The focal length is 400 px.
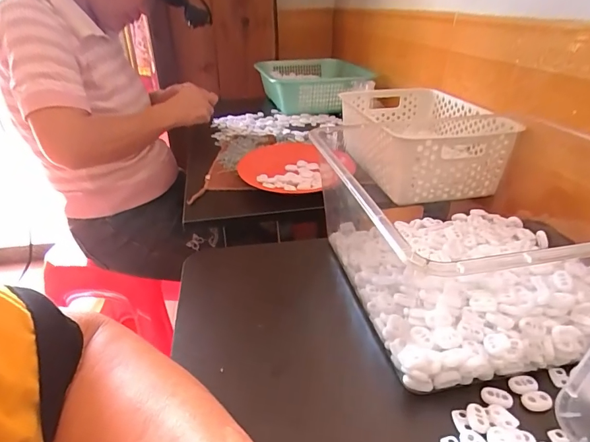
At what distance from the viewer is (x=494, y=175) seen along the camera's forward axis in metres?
0.605

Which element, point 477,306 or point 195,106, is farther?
point 195,106

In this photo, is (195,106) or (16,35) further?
(195,106)

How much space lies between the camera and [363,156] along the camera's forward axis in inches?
27.38

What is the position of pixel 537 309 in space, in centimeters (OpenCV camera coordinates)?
(21.3, 7.8, 35.2)

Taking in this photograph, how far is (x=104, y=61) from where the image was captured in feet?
2.654

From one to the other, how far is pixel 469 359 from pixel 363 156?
1.458 ft

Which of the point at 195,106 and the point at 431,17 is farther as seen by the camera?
the point at 195,106

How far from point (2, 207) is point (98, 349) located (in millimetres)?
706

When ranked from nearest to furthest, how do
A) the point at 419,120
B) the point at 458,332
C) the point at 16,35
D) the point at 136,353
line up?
the point at 136,353 → the point at 458,332 → the point at 16,35 → the point at 419,120

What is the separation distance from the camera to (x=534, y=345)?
331mm

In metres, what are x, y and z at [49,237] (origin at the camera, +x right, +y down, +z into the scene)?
(-0.515, 0.035, 0.840)

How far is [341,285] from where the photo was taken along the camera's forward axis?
0.442 m

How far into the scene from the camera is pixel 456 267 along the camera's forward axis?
22.9 cm

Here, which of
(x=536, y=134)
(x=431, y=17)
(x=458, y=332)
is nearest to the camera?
(x=458, y=332)

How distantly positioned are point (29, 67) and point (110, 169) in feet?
0.798

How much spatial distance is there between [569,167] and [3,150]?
959 millimetres

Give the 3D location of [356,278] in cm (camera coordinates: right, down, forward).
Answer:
(6.4, 6.0, 42.0)

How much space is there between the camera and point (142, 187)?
85.0 centimetres

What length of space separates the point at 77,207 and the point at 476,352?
2.549 feet

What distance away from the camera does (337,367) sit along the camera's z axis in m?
0.433

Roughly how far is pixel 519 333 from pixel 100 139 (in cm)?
66.5

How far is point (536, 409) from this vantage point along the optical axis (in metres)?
0.307
